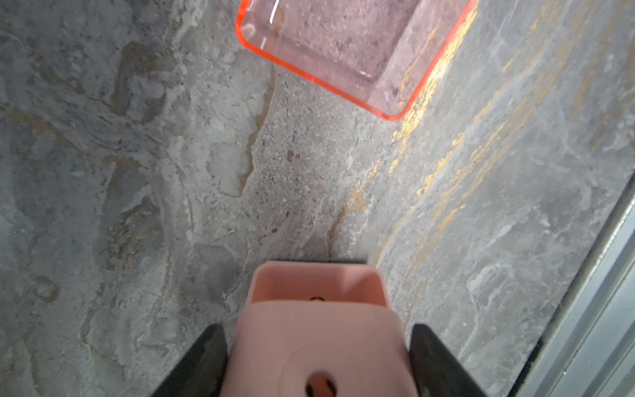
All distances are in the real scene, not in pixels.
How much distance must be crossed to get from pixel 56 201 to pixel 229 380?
10.3 centimetres

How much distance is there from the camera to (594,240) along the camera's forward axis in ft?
0.485

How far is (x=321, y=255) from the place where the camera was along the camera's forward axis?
5.65 inches

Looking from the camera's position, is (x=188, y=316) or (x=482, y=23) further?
(x=188, y=316)

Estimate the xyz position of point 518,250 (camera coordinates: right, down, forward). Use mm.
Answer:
(94, 22, 148)

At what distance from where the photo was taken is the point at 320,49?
102 millimetres

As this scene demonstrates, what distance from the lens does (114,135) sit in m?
0.113

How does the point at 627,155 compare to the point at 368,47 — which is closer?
the point at 368,47

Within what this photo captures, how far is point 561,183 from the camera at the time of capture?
132 millimetres

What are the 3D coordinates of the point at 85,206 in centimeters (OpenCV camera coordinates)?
(-9.3, 0.2, 12.7)

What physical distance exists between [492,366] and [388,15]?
188mm

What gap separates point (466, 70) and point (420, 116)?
22 millimetres

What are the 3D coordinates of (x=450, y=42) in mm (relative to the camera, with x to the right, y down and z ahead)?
(46, -51, 103)

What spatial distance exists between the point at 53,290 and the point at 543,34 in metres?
0.223

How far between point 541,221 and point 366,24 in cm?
11.4

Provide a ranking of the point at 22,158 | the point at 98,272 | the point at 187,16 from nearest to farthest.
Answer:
1. the point at 187,16
2. the point at 22,158
3. the point at 98,272

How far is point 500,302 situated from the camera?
0.164 m

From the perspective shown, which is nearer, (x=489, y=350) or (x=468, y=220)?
(x=468, y=220)

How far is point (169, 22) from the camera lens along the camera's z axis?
9.6cm

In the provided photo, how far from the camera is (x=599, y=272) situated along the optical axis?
155mm

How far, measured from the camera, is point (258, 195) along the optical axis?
0.419ft

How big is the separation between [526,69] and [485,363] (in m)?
0.154

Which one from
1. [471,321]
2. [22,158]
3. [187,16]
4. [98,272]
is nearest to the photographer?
[187,16]
